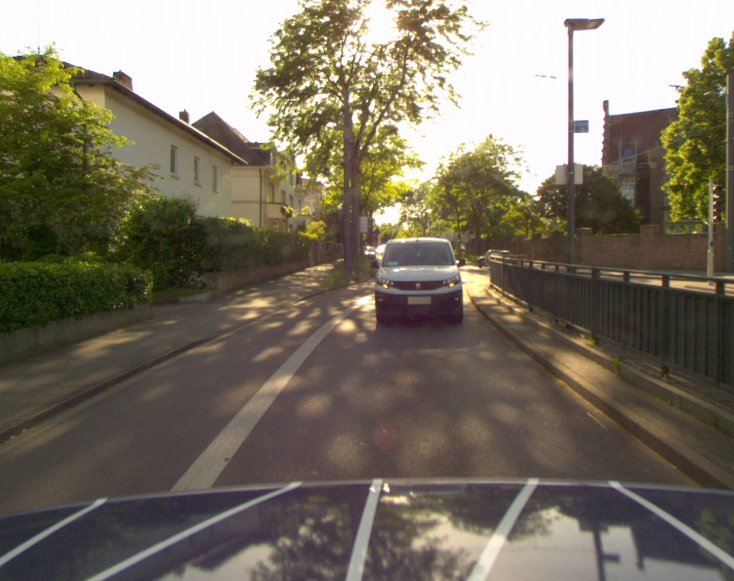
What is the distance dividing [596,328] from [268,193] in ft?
119

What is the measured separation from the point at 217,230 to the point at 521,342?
31.3ft

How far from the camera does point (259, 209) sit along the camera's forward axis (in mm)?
38209

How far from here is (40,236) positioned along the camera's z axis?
13.9 metres

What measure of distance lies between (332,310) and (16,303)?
24.0ft

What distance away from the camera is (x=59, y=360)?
22.3 feet

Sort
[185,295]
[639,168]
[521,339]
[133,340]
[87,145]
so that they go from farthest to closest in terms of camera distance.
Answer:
[639,168] → [87,145] → [185,295] → [133,340] → [521,339]

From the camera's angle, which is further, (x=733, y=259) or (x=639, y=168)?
(x=639, y=168)

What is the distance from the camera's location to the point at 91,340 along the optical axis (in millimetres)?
7832

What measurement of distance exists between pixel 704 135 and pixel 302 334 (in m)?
31.4

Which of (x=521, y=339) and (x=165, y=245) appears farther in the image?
(x=165, y=245)

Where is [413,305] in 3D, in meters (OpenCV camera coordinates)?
(0.93, 0.27, 9.21)

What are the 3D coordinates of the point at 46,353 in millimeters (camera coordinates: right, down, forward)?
(-4545, 859, 6794)

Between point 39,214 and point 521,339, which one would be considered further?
point 39,214

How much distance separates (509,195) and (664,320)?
1577 inches

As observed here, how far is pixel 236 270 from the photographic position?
50.2 feet

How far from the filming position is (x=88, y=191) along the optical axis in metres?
15.8

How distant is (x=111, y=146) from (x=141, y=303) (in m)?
8.05

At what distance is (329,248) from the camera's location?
41.4 m

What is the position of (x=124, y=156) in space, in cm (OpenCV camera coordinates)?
(-912, -508, 1721)

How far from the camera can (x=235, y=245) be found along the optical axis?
14.5 meters

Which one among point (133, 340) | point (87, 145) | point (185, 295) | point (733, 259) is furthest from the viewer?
point (733, 259)

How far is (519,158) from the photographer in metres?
43.0
